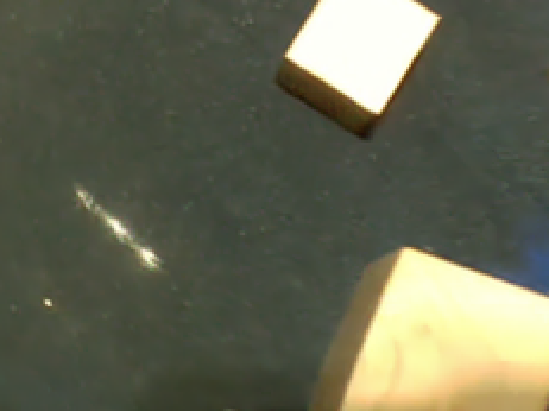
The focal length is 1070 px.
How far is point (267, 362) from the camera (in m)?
0.315
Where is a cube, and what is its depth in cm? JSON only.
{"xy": [369, 27], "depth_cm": 28.8}
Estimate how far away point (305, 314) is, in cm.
31.6
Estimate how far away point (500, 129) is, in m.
0.317
